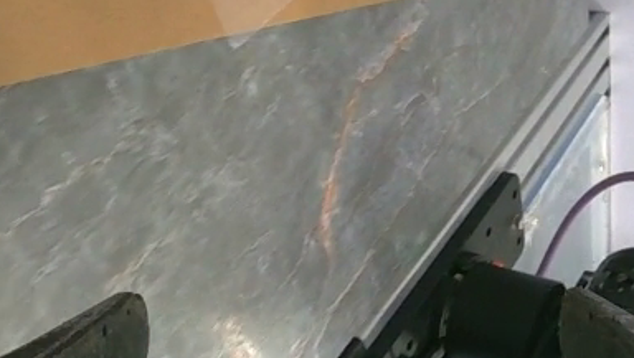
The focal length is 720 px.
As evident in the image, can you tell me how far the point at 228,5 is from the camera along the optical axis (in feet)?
0.806

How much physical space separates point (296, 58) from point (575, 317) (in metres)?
0.177

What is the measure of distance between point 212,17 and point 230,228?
0.077 metres

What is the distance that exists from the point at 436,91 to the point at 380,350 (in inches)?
5.47

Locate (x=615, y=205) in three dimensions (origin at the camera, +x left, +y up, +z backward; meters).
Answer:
(-0.292, -0.026, -0.682)

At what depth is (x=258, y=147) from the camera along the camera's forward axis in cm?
27.4

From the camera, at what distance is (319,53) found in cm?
29.4

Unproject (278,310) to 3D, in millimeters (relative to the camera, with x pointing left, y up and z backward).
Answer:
(16, -56, -301)

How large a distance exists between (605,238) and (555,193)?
0.182 m

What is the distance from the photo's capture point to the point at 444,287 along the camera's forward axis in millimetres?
400

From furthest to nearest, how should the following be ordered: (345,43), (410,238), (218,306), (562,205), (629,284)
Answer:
(562,205) → (410,238) → (629,284) → (345,43) → (218,306)

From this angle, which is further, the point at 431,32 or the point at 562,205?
the point at 562,205

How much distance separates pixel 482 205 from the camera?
44.0 cm

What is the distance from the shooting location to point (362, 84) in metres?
0.323

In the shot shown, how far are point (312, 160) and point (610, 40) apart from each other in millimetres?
398

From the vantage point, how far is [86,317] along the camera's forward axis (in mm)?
125

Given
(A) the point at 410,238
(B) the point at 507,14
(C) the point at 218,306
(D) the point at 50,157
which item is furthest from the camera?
(B) the point at 507,14

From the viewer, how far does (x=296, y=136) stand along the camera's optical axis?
0.291 metres

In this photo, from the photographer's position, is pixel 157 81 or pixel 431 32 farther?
pixel 431 32

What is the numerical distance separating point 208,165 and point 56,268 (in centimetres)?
6.5

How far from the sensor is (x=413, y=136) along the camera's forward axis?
36.7 cm

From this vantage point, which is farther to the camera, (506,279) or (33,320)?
(506,279)

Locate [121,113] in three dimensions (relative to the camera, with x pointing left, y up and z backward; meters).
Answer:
(0.059, 0.020, -0.222)
